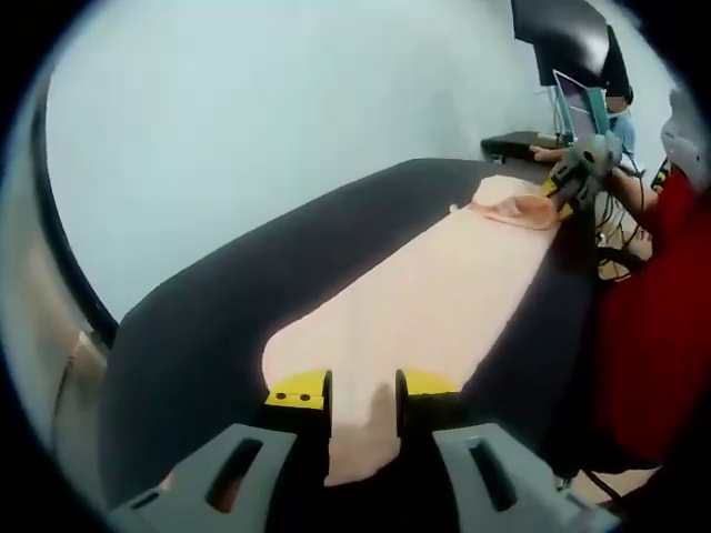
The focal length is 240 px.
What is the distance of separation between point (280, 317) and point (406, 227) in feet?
0.767

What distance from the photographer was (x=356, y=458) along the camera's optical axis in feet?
0.377

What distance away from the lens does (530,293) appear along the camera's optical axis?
0.188 m

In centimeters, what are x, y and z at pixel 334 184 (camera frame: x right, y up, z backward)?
(-8.7, 26.8, -73.2)

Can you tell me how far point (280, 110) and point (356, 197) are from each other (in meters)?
0.345

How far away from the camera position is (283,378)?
0.182 m

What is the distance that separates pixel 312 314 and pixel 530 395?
21.8 cm

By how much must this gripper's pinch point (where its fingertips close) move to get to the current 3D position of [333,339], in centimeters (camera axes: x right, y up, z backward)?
(-2.3, -1.6, -8.5)

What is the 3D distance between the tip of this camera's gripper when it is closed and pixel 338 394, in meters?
0.060

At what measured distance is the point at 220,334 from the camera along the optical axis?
25.1cm

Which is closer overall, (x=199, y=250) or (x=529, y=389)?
(x=529, y=389)

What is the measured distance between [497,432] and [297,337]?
202 mm

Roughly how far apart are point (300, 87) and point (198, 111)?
12.03 inches

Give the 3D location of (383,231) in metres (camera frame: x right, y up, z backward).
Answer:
(0.036, 0.057, -0.374)

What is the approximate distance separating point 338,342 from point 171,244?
0.557 m

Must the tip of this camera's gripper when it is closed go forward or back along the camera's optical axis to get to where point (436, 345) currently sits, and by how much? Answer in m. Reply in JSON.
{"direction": "forward", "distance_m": 0.051}

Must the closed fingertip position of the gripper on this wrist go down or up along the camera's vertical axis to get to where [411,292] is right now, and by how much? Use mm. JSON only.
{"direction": "up", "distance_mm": 24}

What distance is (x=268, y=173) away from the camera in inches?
22.97

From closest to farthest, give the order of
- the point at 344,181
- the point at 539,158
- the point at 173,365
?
the point at 173,365 < the point at 539,158 < the point at 344,181

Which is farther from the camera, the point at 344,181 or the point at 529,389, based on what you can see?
the point at 344,181

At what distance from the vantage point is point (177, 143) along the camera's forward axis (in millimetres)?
386

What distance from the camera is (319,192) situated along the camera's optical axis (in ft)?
2.316

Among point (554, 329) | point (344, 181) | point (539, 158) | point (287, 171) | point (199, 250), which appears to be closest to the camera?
point (554, 329)

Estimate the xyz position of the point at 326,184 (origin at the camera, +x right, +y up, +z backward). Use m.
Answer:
(-0.113, 0.261, -0.710)

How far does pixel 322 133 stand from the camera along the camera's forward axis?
2.087 ft

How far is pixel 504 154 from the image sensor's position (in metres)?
1.117
